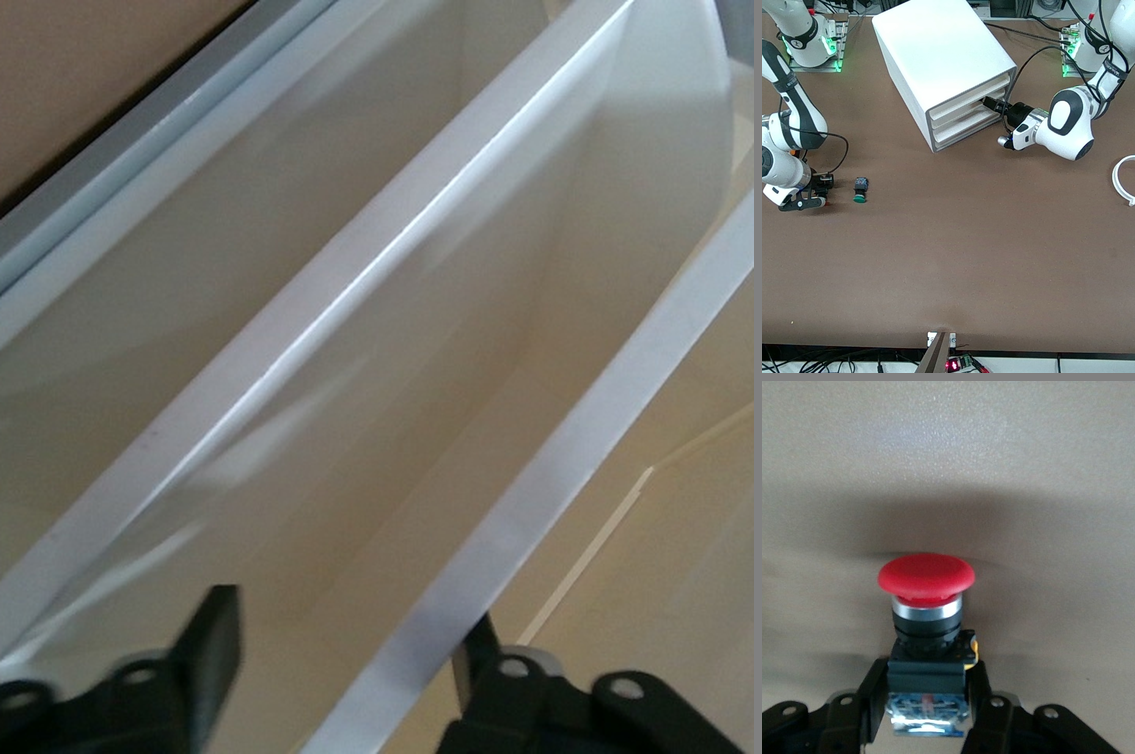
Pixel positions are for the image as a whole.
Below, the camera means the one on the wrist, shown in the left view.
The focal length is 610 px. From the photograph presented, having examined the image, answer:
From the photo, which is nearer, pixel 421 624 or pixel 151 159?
pixel 421 624

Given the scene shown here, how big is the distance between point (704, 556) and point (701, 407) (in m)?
0.137

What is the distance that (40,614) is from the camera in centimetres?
12.2

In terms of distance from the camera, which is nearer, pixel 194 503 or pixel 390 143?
pixel 194 503

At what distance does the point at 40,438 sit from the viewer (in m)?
0.192

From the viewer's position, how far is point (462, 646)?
12.6cm

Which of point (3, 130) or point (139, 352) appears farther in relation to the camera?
point (139, 352)

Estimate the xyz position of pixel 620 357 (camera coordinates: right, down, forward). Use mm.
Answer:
(55, -4, 137)

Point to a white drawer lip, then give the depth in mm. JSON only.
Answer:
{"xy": [585, 441], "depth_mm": 131}

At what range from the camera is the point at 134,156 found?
0.557ft

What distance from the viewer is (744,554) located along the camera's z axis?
0.213 metres

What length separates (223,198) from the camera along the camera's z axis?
188 millimetres

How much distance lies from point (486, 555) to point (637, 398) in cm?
4.8

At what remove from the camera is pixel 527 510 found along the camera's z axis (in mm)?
127

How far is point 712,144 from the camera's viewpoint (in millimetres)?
198

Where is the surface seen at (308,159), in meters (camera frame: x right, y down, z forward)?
(-0.023, -0.073, 0.204)

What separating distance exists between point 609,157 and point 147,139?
0.161 m

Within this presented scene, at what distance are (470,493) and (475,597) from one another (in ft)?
1.050
